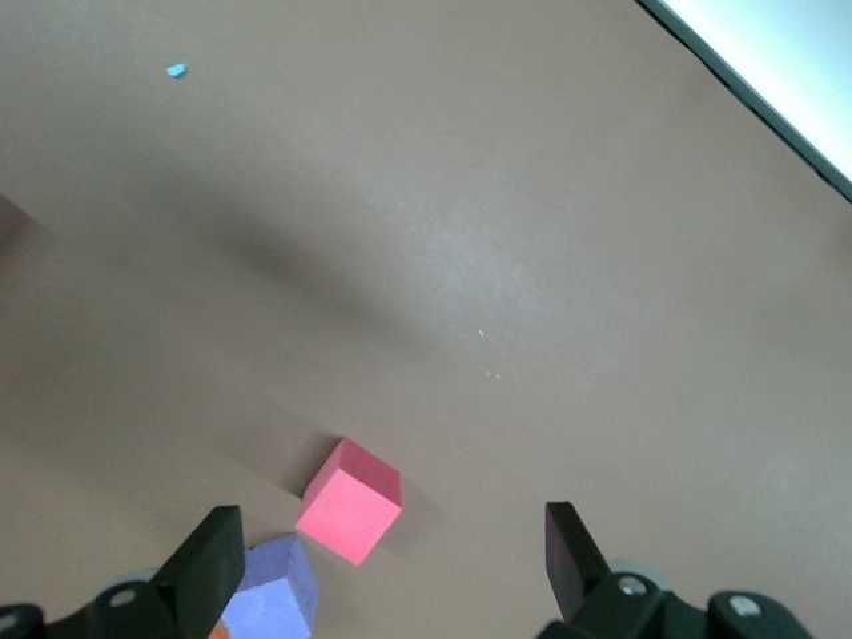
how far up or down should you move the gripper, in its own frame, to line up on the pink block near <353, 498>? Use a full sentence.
The up/down offset of the pink block near <353, 498> from the tool axis, in the gripper frame, is 0.098 m down.

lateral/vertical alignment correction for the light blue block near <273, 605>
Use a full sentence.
To center the light blue block near <273, 605> on the tool axis, the gripper moves 0.107 m left and 0.184 m down.

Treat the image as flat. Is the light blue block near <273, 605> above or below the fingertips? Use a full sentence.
In the image, the light blue block near <273, 605> is below the fingertips.

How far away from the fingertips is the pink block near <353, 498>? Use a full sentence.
Right now, the pink block near <353, 498> is 0.237 m from the gripper tips.

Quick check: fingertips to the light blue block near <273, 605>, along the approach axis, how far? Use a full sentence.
The approach depth from the fingertips to the light blue block near <273, 605> is about 0.211 m.

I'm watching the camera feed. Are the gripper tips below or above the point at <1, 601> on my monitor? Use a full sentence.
The gripper tips appear above the point at <1, 601> in the photo.

